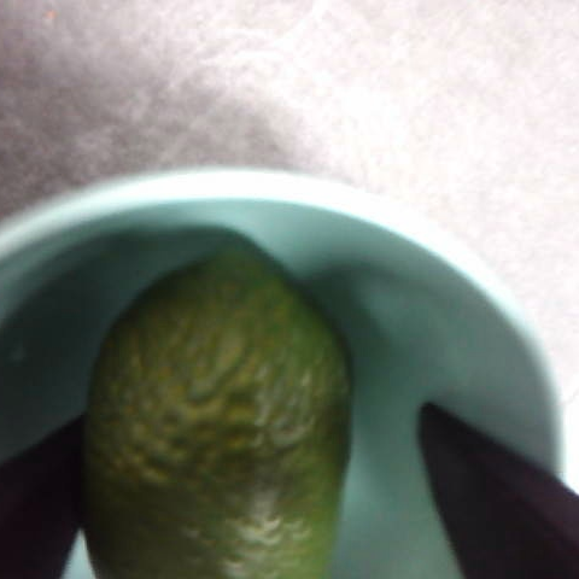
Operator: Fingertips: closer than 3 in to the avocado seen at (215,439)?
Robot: yes
